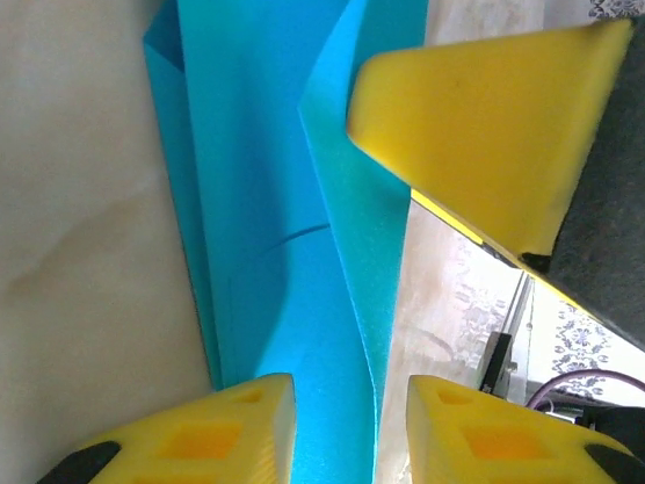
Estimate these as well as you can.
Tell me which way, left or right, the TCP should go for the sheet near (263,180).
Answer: left
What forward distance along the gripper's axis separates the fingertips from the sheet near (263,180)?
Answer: 8 mm
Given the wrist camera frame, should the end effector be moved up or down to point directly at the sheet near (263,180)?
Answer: up
